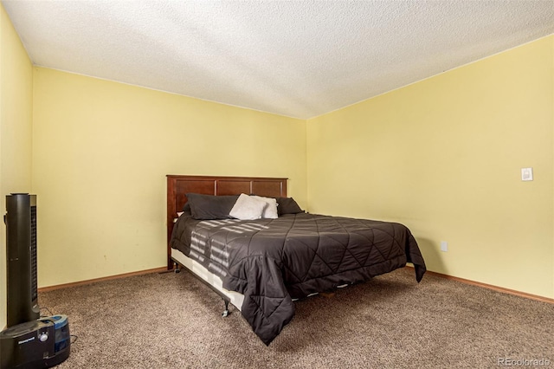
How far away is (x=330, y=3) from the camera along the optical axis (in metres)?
1.95

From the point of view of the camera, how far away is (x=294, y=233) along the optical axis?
2227mm

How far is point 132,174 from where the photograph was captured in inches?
130

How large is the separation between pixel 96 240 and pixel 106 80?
6.08ft

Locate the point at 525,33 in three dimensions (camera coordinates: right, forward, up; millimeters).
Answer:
(2145, 2355, 1306)

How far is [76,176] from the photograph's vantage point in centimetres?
297

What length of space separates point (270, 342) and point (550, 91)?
310 cm

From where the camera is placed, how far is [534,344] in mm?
1721

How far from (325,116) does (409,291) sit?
304cm

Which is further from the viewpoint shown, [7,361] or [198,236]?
[198,236]

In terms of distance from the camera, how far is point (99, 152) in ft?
10.2

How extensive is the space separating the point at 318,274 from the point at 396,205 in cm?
206

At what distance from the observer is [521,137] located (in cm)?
254

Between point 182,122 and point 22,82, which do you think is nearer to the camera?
point 22,82

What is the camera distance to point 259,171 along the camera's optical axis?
14.5ft

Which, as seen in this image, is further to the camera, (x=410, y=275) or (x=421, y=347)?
(x=410, y=275)

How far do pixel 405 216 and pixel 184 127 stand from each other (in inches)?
124

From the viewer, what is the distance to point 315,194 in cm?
482

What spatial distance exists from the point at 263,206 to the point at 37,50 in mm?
2712

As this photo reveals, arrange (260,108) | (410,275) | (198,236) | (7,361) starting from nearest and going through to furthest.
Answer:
1. (7,361)
2. (198,236)
3. (410,275)
4. (260,108)

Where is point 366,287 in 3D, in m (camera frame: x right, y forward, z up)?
(0.90, 2.75, -1.03)

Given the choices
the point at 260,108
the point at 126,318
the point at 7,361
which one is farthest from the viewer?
the point at 260,108

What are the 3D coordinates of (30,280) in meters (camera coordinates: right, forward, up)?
(-1.58, 1.74, -0.61)
